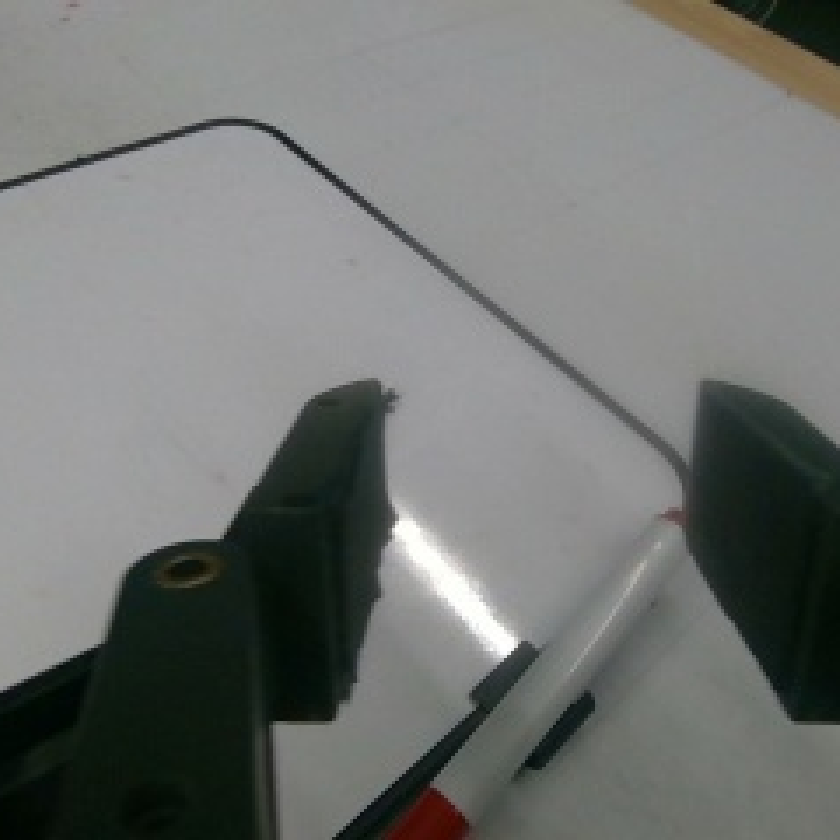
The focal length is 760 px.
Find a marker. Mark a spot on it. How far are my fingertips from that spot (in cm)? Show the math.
Where the fingertips would meet: at (538, 464), depth ≈ 11.2 cm
Marker: at (488, 761), depth ≈ 13.3 cm
Forward = object depth - fingertip depth = 13.3 - 11.2 = 2.1 cm
Right of the fingertips ≈ -0.7 cm
Down from the fingertips ≈ 5.3 cm
Total distance = √(forward² + right² + down²) = √(2.1² + (-0.7)² + 5.3²) = 5.7 cm
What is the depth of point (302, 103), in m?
0.280
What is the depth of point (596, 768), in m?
0.146
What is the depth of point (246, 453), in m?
0.176
